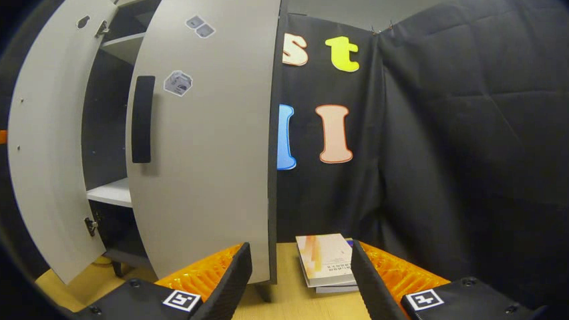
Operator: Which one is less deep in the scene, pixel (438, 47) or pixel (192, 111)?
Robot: pixel (192, 111)
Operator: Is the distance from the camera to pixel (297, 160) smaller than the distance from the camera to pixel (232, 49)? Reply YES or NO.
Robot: NO
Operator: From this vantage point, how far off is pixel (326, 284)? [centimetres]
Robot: about 49.3 centimeters
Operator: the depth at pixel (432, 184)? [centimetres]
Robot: about 71.5 centimeters
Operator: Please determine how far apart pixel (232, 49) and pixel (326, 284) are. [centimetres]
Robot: about 69.0 centimeters
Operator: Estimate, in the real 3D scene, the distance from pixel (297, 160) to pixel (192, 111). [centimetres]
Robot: about 59.8 centimeters
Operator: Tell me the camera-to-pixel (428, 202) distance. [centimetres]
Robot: about 72.5 centimeters
